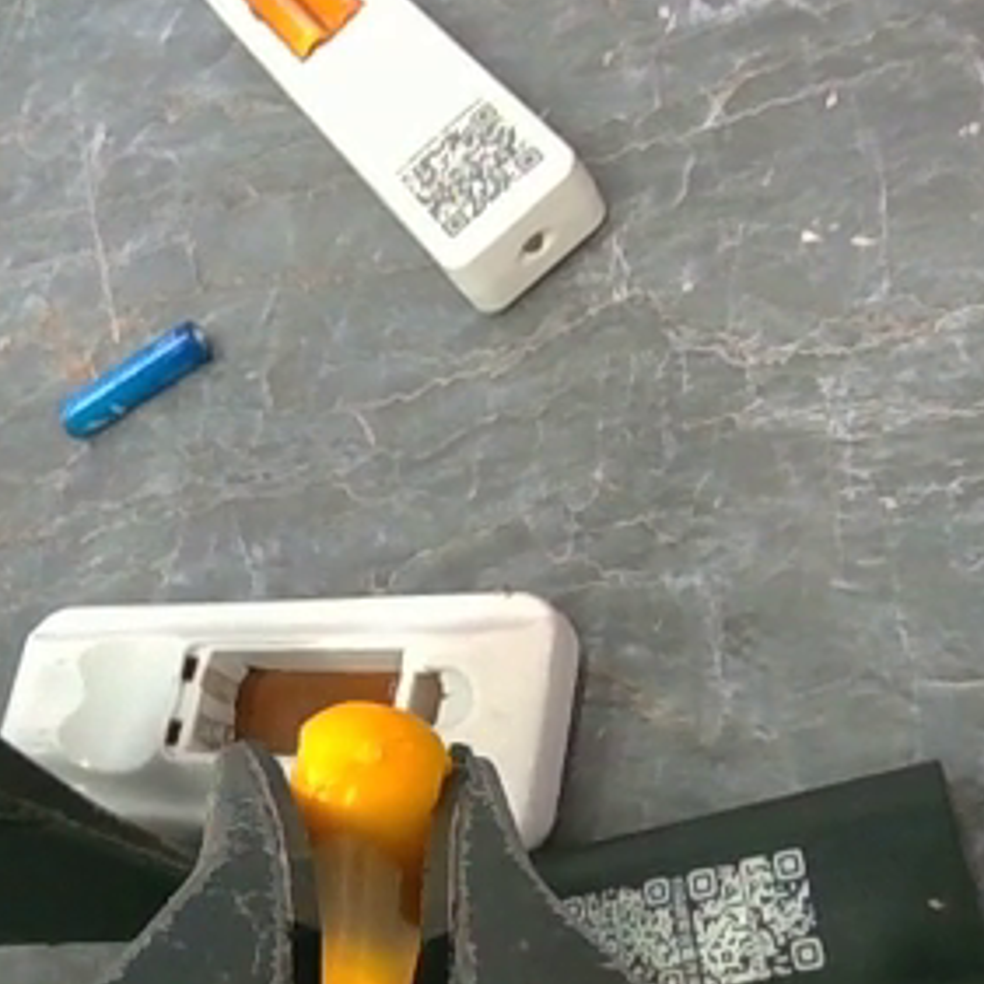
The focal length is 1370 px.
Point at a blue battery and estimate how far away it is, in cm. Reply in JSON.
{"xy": [180, 351], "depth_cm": 33.4}
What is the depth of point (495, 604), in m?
0.249
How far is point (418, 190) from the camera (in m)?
0.294
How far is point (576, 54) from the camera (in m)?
0.317
